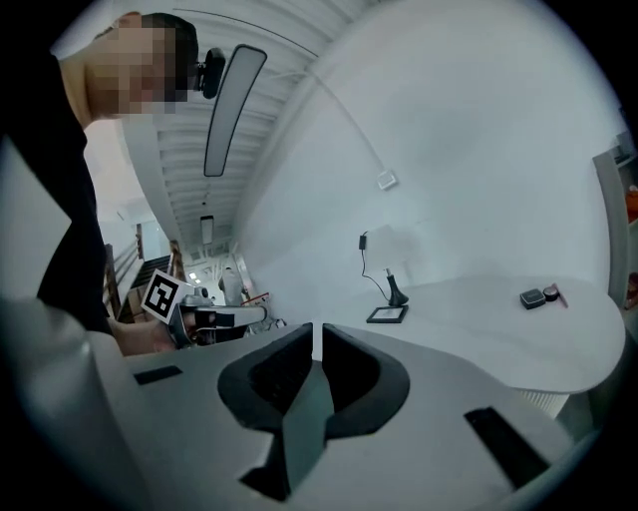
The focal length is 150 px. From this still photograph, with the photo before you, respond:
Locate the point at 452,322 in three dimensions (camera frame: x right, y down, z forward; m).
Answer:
(0.386, 0.206, 0.333)

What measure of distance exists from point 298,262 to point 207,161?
3.980 ft

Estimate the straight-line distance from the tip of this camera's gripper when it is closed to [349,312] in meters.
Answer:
0.724

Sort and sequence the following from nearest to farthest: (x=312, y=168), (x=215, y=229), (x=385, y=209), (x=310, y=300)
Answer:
(x=385, y=209) → (x=312, y=168) → (x=310, y=300) → (x=215, y=229)

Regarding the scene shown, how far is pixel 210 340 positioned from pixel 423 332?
1.705ft

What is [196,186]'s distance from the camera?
1.504 m

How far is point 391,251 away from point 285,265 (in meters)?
1.219

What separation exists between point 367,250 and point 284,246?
3.482 feet

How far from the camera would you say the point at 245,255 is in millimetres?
2554

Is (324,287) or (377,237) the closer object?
(377,237)

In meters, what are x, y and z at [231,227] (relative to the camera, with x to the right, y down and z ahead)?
(-1.866, -0.541, 2.902)

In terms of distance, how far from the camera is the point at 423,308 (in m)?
0.486

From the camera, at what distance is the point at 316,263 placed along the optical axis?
1220 mm

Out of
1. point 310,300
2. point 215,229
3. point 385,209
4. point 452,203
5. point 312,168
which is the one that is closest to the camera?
point 452,203

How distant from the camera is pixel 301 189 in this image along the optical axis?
1.143m

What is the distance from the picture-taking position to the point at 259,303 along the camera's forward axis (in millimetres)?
2118

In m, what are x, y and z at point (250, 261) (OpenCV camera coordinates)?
(-1.183, 0.160, 2.437)

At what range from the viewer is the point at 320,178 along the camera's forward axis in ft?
3.232

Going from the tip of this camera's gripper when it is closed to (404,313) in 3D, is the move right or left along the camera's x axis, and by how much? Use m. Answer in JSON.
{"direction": "right", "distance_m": 0.327}

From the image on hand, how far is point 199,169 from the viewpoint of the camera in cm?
131.2

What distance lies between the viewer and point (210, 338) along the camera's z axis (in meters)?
0.184

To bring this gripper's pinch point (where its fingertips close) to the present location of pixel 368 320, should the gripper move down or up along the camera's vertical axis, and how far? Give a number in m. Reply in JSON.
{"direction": "down", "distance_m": 0.229}

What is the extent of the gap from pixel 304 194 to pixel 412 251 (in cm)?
86.2

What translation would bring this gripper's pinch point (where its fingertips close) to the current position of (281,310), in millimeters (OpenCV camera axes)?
(-523, 753, 1866)

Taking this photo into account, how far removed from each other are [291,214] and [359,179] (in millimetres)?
706

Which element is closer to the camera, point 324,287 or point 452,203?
point 452,203

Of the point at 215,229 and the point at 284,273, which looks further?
the point at 215,229
